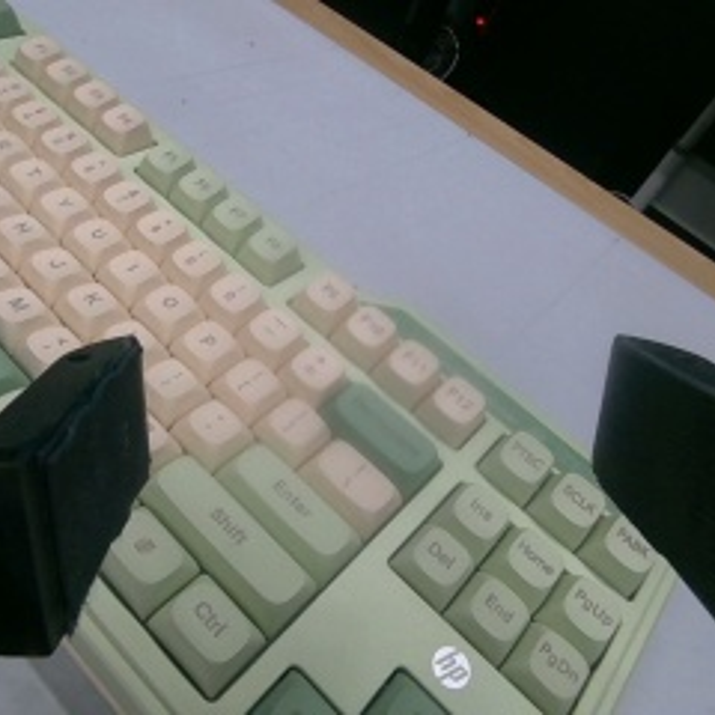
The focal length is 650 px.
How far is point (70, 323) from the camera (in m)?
0.20
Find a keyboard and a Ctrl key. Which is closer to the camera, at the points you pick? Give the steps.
Keyboard: at (379, 558), depth ≈ 17.4 cm
Ctrl key: at (204, 633), depth ≈ 14.5 cm
Comparison: 14.5 < 17.4
Answer: Ctrl key
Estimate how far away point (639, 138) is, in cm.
152.7
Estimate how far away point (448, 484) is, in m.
0.20
